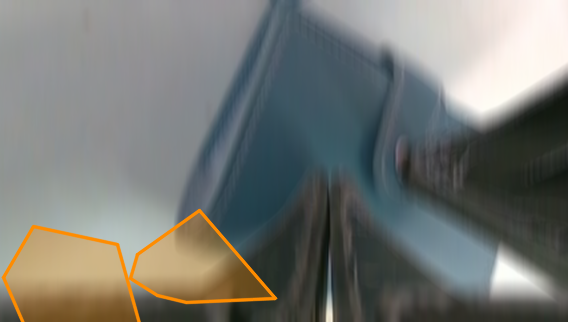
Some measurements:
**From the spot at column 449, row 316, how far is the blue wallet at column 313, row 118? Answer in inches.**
5.0

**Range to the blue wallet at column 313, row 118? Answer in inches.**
6.2

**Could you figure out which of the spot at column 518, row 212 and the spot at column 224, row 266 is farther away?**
spot at column 224, row 266

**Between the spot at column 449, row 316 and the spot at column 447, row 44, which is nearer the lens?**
spot at column 449, row 316

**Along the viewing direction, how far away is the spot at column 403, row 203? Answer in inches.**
6.8

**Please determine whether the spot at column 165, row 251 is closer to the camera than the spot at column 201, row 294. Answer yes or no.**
No

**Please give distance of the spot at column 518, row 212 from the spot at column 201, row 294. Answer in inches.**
4.5

